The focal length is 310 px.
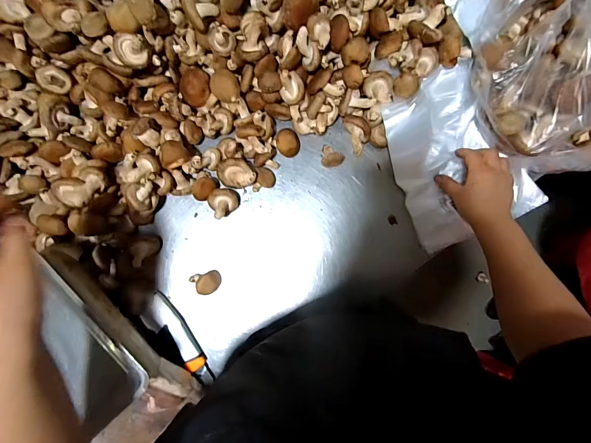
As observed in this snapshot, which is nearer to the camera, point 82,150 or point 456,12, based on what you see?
point 456,12

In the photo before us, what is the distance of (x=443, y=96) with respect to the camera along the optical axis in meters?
0.465

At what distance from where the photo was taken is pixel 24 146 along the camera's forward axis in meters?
0.469

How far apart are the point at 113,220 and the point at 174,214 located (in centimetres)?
9.0

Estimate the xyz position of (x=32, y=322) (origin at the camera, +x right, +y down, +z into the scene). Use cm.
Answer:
(-22.7, 8.7, 27.0)

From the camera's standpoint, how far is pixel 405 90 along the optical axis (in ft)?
1.461

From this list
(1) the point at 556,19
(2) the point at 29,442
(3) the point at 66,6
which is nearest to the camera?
(2) the point at 29,442

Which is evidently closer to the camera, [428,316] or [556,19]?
[556,19]

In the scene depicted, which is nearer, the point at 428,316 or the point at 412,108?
the point at 412,108

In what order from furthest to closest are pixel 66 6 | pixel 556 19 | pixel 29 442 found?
pixel 66 6, pixel 556 19, pixel 29 442

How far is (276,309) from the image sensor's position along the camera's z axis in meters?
0.509

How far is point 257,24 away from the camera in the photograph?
0.422 meters

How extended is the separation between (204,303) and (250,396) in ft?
0.897

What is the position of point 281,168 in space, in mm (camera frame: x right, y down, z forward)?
(-23, -87, 516)

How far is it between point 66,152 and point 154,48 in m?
0.216

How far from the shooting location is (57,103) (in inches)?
18.66

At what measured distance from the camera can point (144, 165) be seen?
0.453 metres

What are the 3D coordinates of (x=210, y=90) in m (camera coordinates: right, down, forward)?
(-0.132, -0.203, 0.482)

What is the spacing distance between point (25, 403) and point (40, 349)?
42 millimetres

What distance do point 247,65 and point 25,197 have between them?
39.8 centimetres

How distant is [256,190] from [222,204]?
2.39 inches

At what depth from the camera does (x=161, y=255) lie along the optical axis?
508mm

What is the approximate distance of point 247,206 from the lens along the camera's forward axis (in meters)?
0.513
